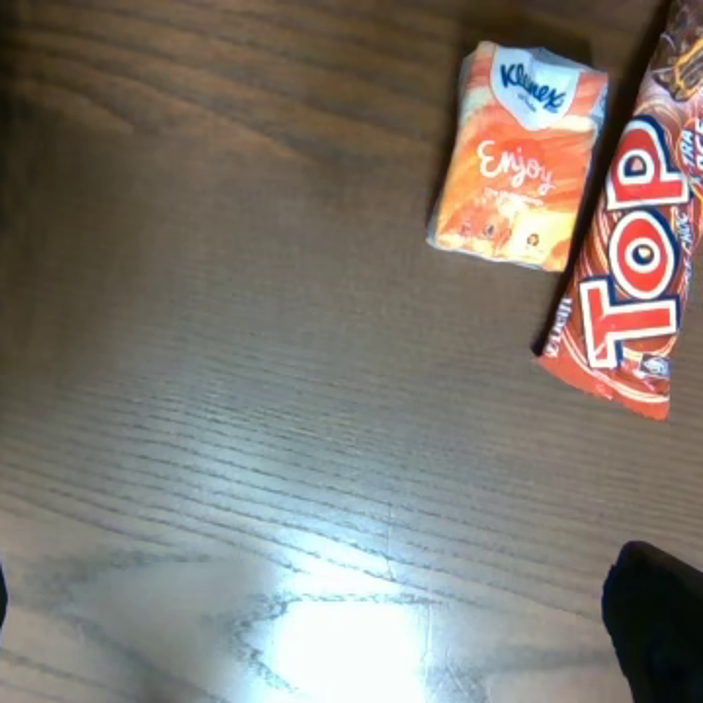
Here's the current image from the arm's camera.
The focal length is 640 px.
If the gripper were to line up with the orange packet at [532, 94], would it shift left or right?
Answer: Confirmed: right.
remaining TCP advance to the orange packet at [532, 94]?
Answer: The orange packet at [532, 94] is 17.0 centimetres ahead.
